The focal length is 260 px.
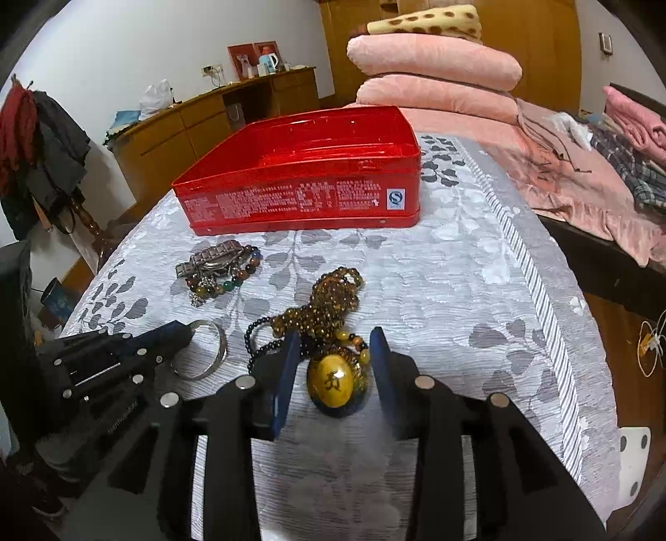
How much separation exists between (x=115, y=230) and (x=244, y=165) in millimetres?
1481

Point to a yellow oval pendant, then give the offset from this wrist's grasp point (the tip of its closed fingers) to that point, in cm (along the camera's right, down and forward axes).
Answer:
(336, 381), offset (0.0, 1.6, -1.1)

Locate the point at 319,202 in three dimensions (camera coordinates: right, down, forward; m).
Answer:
(-0.012, -0.060, 0.211)

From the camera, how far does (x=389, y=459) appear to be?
98 mm

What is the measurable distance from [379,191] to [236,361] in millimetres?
164

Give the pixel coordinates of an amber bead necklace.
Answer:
(333, 302)

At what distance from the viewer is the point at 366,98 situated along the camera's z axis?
810mm

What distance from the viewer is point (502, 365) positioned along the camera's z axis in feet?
0.389

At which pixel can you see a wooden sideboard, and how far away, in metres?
(208,121), 1.397 metres

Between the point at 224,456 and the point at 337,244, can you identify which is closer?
the point at 224,456

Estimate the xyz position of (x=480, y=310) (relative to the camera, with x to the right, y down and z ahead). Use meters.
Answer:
(0.097, 0.025, 0.149)

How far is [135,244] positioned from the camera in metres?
0.282

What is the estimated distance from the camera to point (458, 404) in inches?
2.50

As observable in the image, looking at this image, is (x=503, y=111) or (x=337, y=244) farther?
(x=503, y=111)

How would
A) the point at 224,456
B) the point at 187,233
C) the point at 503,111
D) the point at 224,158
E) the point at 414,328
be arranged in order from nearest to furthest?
the point at 224,456 < the point at 414,328 < the point at 187,233 < the point at 224,158 < the point at 503,111

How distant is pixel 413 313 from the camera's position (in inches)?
6.19

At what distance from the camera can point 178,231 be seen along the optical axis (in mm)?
278

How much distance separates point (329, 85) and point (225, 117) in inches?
99.09

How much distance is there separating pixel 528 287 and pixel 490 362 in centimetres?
7.6

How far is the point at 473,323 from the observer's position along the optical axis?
0.143 meters
